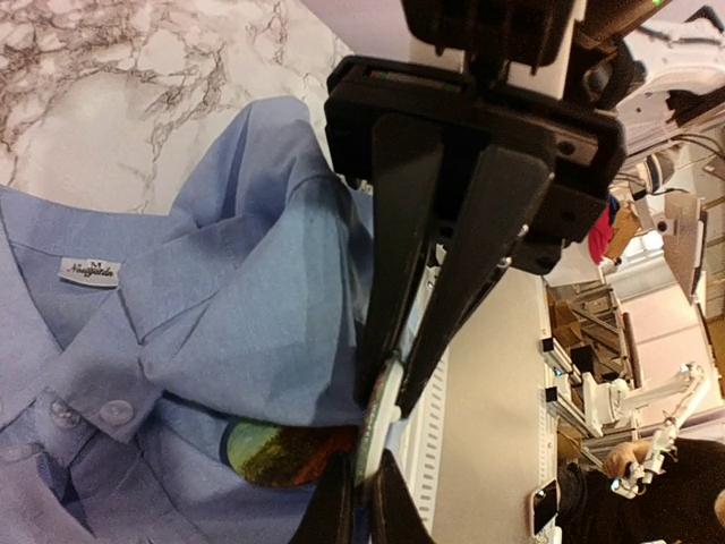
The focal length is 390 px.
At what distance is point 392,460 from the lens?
0.275 feet

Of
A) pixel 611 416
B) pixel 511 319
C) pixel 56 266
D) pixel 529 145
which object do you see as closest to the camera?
pixel 529 145

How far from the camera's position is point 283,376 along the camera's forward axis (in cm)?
10.1

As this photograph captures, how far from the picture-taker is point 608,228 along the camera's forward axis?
0.671 metres

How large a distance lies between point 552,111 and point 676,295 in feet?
12.113

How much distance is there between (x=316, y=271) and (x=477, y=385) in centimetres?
42.1

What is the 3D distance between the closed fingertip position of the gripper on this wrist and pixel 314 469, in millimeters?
16

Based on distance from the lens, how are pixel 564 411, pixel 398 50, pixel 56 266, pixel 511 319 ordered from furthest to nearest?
pixel 564 411
pixel 511 319
pixel 398 50
pixel 56 266

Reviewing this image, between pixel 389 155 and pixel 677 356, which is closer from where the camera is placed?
pixel 389 155

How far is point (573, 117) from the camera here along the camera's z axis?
0.326 ft

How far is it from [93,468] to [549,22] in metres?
0.191

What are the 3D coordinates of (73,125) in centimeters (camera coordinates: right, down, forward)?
(-17.6, -8.7, 18.2)

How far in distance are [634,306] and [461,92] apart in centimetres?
361.3

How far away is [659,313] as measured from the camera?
2659 millimetres

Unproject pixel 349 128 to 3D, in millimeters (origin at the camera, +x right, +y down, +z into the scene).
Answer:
(-3, -43, 116)

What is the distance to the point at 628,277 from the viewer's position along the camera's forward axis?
307.2 cm

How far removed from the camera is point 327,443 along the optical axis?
102 mm

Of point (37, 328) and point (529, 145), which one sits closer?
point (529, 145)

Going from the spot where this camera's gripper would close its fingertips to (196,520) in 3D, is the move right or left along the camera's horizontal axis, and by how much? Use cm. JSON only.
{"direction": "left", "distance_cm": 4.9}

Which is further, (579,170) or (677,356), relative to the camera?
(677,356)

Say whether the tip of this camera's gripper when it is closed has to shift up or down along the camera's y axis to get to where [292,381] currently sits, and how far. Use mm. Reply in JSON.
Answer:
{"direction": "up", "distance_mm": 21}

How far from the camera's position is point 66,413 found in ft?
0.365

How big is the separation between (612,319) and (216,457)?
11.348 feet

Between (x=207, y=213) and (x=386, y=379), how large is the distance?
0.492 ft

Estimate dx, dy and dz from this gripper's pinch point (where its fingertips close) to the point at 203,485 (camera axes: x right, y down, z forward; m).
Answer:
(-0.050, 0.016, 0.009)

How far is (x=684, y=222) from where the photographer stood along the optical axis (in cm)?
54.7

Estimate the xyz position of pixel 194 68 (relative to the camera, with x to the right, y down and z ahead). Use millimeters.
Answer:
(-134, -161, 267)
